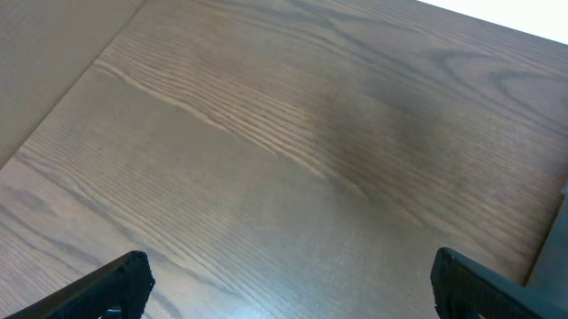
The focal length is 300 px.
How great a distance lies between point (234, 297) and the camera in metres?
0.36

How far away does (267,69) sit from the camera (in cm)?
47.5

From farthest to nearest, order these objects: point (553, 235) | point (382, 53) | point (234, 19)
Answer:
1. point (234, 19)
2. point (382, 53)
3. point (553, 235)

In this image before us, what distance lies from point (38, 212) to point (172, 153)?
211mm

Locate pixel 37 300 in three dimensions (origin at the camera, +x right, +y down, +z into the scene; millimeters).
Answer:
(-324, 185, 385)

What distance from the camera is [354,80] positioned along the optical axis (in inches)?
17.84

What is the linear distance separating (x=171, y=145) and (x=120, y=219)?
12.5 centimetres

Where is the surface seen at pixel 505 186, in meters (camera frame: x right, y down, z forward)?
(0.285, 0.034, 0.379)

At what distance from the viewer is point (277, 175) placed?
0.41m

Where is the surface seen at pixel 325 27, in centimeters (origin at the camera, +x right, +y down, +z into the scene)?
(6.8, -22.0, 49.4)

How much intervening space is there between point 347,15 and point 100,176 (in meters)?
0.47

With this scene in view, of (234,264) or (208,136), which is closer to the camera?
(234,264)

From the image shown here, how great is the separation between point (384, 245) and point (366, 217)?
0.04 meters

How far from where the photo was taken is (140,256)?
0.09 metres

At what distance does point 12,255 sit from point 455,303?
0.55 meters

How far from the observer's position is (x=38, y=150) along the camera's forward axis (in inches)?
18.22

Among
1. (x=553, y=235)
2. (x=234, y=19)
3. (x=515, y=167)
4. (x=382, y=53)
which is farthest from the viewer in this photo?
(x=234, y=19)

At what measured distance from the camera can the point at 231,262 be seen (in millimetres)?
378

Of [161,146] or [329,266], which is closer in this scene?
[329,266]

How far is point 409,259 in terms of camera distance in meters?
0.36

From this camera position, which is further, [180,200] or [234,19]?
[234,19]

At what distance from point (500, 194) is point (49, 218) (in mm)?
617

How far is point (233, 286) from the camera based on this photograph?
368 millimetres
